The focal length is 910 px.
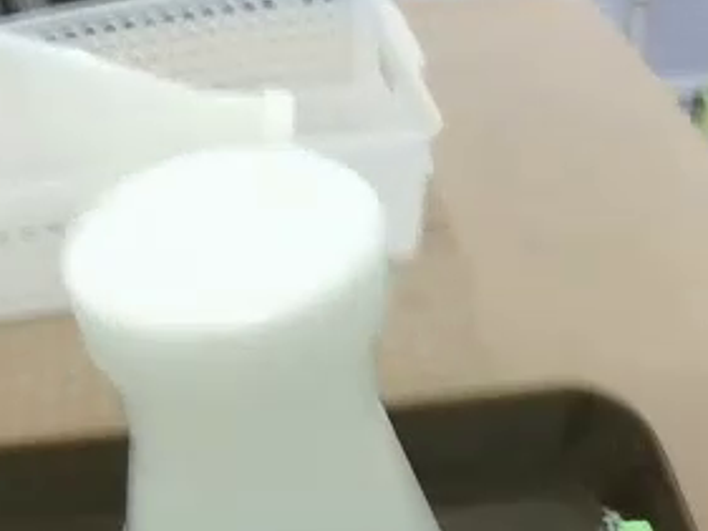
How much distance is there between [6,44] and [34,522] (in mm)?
237

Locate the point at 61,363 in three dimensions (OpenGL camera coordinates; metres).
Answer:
(-0.125, -0.041, -0.377)

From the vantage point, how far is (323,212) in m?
0.145

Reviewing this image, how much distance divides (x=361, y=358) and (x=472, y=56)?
47.7cm

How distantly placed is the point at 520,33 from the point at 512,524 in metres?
0.419

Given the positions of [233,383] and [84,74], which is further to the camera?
[84,74]

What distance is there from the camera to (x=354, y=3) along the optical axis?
0.520m

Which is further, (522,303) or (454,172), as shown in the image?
(454,172)

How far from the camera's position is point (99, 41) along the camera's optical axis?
0.519m

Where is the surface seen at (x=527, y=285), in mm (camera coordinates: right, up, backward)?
(77, -8, -401)

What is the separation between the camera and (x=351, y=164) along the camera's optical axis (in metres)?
0.368

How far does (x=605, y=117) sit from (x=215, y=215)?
42.3cm

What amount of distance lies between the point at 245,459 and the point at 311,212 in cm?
4.2

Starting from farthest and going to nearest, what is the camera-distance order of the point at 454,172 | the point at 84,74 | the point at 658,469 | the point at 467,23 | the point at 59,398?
1. the point at 467,23
2. the point at 454,172
3. the point at 84,74
4. the point at 59,398
5. the point at 658,469

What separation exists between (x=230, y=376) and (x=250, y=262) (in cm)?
1.7

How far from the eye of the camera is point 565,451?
0.997 feet

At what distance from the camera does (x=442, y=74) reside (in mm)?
576

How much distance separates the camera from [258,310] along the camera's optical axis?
13.0cm

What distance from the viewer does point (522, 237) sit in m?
0.430

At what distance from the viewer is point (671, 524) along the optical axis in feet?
0.871

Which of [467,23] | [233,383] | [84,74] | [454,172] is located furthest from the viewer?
[467,23]

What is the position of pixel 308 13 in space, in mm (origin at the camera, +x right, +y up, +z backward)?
(-26, 148, -524)

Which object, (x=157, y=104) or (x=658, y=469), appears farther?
(x=157, y=104)
